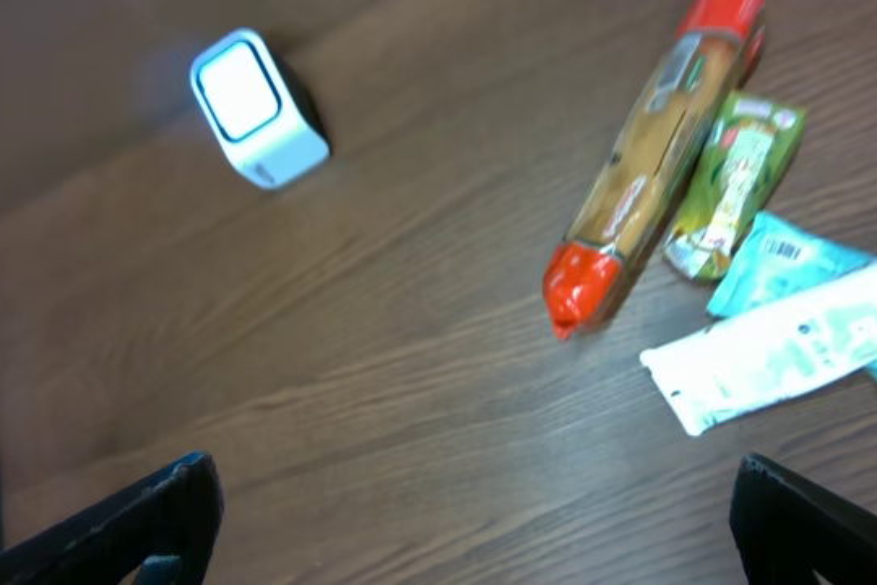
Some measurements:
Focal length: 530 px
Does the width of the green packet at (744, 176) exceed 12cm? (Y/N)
N
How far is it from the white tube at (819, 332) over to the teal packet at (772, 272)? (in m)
0.05m
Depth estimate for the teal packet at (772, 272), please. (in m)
The camera is 0.37m from the teal packet at (772, 272).
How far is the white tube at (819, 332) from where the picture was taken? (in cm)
Its depth is about 34cm.
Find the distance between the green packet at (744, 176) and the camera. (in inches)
Maybe 14in.
